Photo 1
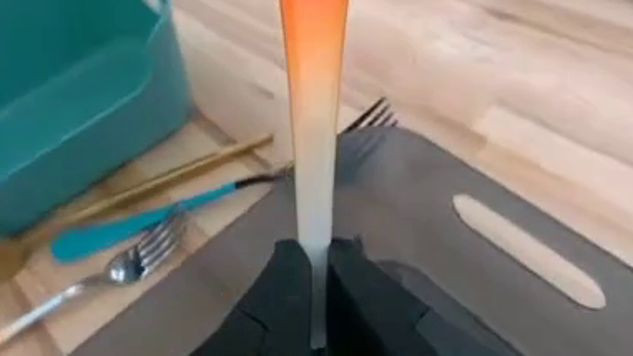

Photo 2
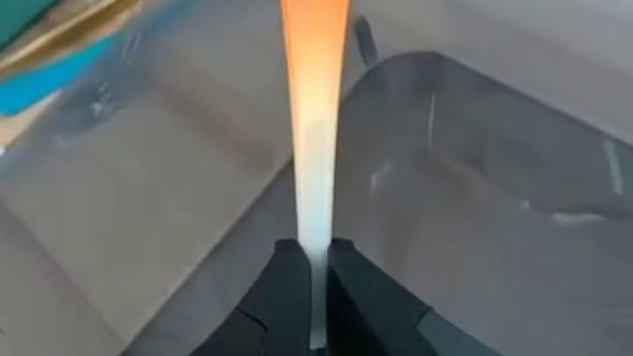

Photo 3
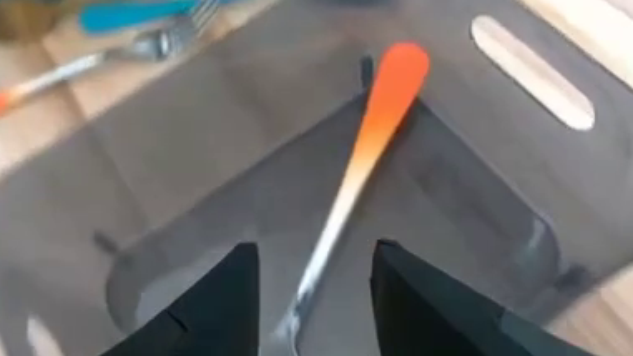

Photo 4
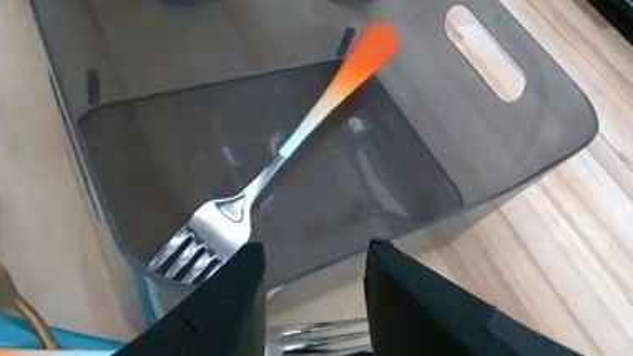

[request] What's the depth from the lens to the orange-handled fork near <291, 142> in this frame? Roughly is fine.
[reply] 257 mm
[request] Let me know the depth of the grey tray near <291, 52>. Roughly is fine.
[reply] 311 mm
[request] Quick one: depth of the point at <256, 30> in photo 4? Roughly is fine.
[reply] 291 mm
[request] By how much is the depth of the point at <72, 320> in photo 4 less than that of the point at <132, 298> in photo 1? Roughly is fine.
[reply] 75 mm
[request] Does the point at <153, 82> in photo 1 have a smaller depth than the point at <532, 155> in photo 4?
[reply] No
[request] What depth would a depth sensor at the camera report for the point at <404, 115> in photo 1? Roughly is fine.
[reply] 318 mm
